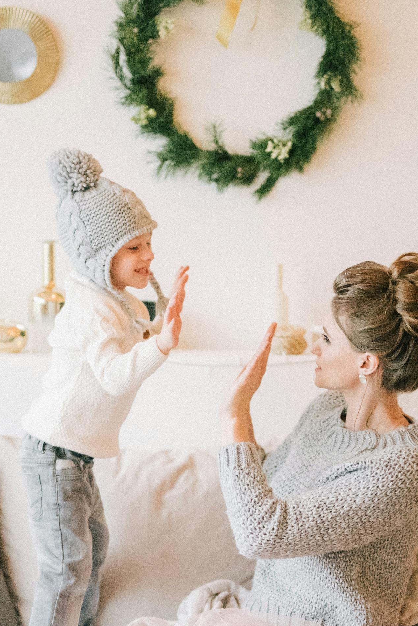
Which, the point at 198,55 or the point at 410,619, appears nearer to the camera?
the point at 410,619

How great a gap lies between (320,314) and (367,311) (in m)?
1.12

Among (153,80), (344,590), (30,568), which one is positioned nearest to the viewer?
(344,590)

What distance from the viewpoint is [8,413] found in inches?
103

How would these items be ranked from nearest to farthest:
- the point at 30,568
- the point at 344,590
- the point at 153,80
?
the point at 344,590 → the point at 30,568 → the point at 153,80

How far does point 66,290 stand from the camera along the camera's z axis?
2413 millimetres

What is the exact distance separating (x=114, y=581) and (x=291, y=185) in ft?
4.22

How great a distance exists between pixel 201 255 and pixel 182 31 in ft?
2.00

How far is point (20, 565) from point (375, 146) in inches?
60.1

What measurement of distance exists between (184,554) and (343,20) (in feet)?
5.11

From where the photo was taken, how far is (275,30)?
2.94 metres

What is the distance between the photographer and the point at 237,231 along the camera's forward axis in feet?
9.63

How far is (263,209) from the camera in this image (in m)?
2.94

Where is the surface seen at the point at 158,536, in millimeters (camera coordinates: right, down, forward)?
(-107, 479, 2172)

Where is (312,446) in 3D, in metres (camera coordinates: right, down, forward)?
(0.20, 0.25, 1.95)

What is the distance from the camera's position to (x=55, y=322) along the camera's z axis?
2206mm

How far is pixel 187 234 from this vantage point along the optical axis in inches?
115

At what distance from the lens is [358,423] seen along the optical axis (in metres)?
1.90

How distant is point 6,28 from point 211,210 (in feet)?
2.43

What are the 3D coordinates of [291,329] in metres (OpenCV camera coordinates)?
(0.21, 0.05, 2.70)

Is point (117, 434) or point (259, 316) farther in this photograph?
point (259, 316)

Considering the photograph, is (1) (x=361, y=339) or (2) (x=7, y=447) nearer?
(1) (x=361, y=339)

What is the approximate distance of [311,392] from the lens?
8.54ft
